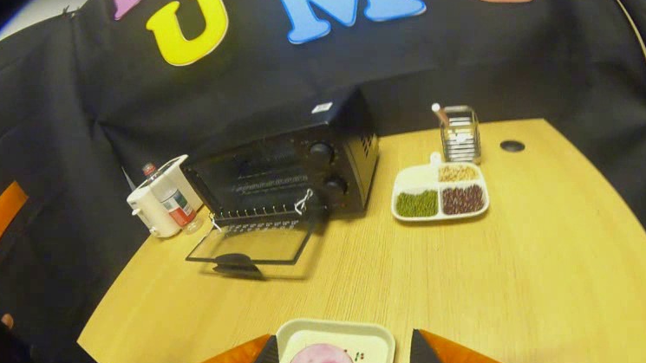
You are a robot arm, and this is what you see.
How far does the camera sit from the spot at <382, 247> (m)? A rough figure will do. 0.38 m.
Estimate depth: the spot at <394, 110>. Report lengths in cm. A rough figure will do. 63 cm.
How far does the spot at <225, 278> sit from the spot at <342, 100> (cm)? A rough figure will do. 40 cm.
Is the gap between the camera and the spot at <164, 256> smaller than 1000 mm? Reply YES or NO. YES.
